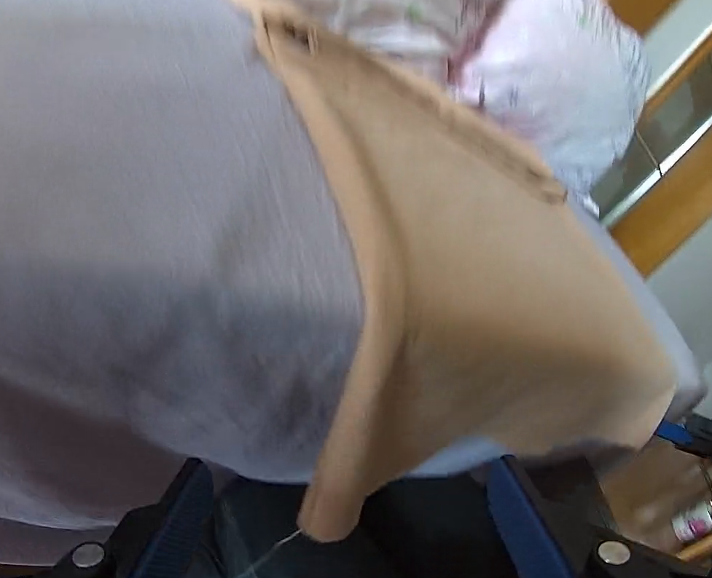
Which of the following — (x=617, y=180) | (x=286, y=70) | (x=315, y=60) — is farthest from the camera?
(x=617, y=180)

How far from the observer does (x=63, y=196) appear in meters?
0.08

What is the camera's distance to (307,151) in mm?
150

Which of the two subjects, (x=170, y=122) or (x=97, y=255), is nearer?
(x=97, y=255)

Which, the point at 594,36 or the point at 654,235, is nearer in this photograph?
the point at 594,36

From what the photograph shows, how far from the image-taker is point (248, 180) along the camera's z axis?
115mm

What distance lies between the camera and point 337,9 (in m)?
0.42

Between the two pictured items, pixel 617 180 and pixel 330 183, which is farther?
pixel 617 180

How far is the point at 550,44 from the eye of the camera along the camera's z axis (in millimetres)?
574

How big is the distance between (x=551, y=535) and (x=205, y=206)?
0.343 ft

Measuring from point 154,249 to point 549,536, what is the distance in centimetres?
10.1

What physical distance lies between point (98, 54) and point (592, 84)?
0.76 metres

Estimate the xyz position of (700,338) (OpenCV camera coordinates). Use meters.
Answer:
(2.396, 0.241, 2.394)

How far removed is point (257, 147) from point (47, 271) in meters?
0.08

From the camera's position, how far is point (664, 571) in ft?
0.19

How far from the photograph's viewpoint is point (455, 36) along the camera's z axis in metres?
0.53

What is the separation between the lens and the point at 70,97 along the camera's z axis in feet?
0.34

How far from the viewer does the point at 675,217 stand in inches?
67.99

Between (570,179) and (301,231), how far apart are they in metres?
0.82

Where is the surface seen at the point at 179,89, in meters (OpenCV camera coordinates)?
(-0.060, -0.071, 0.136)

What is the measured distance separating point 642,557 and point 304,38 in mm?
293

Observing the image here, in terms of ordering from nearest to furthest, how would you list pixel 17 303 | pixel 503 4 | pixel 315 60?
pixel 17 303 < pixel 315 60 < pixel 503 4

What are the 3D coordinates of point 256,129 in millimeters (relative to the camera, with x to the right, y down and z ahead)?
(-33, -55, 142)
